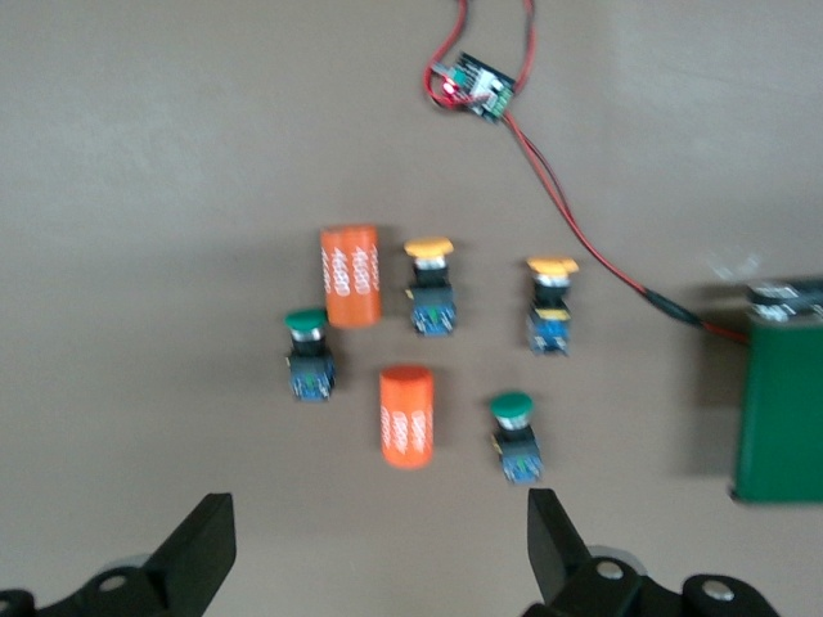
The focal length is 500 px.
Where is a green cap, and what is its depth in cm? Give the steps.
Pixel: (306, 320)
Edge pixels: (286, 324), (325, 317)
Size in pixels = sqrt((325 - 286)^2 + (324 - 317)^2) = 40 px
Physical size ≈ 3.4 cm
Depth = focal length * physical size / size in pixels = 500 * 3.4 / 40 = 42.5 cm
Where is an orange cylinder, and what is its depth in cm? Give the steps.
Pixel: (347, 244)
Edge pixels: (347, 225), (354, 326)
Size in pixels = sqrt((354 - 347)^2 + (326 - 225)^2) = 101 px
Physical size ≈ 8.3 cm
Depth = focal length * physical size / size in pixels = 500 * 8.3 / 101 = 41.1 cm
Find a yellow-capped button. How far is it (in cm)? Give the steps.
Pixel: (430, 247)
Edge pixels: (405, 250), (451, 245)
Size in pixels = sqrt((451 - 405)^2 + (250 - 245)^2) = 46 px
Physical size ≈ 3.8 cm
Depth = focal length * physical size / size in pixels = 500 * 3.8 / 46 = 41.3 cm
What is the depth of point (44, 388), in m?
0.495
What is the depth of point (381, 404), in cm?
44.4
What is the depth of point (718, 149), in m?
0.392
